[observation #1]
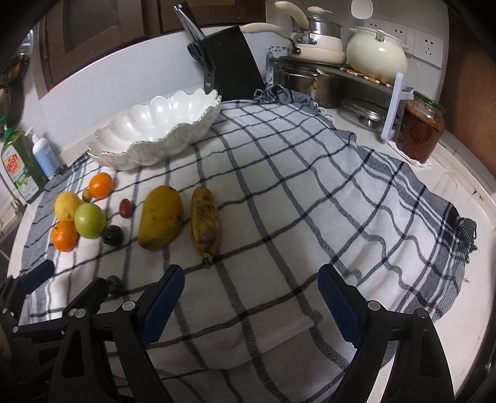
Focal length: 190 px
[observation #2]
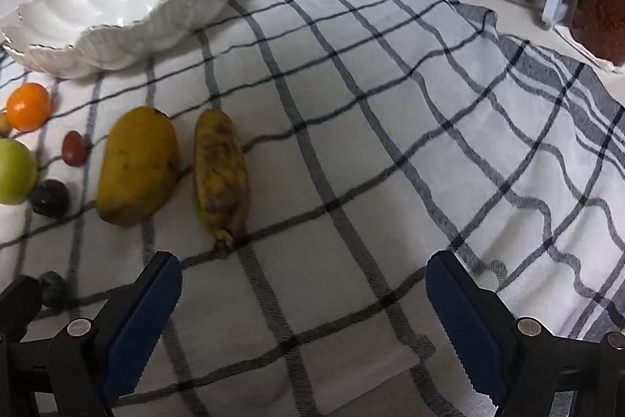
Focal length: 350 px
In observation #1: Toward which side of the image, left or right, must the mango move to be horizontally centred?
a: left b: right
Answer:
b
